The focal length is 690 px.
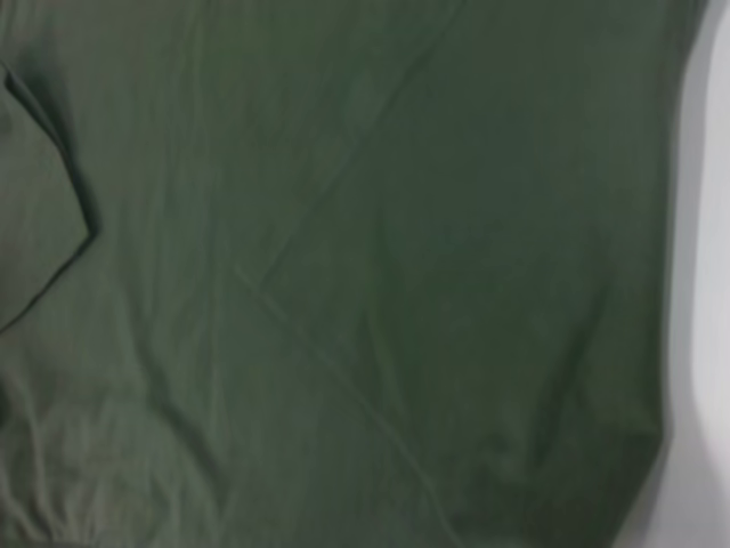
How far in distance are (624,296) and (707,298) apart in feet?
0.073

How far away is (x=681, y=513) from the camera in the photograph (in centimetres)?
19.0

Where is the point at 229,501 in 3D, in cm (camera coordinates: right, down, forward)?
(-5.8, 9.2, 28.4)

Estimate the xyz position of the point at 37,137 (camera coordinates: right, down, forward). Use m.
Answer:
(-0.203, -0.084, 0.423)

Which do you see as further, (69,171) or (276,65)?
(69,171)

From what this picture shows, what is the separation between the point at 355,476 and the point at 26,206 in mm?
290

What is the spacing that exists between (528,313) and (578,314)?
0.053ft

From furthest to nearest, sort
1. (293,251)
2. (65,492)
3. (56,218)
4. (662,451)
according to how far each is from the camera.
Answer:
(56,218)
(65,492)
(293,251)
(662,451)

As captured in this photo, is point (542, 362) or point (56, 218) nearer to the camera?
point (542, 362)

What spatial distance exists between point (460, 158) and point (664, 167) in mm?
69

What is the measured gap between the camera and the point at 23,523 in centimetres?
37.0

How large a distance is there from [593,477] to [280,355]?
132 millimetres

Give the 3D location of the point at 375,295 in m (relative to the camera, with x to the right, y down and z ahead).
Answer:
(0.001, 0.007, 0.259)

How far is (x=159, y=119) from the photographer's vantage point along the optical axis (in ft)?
1.183

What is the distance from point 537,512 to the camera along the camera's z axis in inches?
8.29

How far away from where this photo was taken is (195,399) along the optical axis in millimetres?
308

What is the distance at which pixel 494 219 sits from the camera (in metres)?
0.235

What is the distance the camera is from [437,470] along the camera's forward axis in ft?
0.761

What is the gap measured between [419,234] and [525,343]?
0.057 m

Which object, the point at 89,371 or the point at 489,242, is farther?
the point at 89,371

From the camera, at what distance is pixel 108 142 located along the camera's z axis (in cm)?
38.5

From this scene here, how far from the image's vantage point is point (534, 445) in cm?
21.4

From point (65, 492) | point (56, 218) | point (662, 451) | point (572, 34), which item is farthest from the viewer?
point (56, 218)
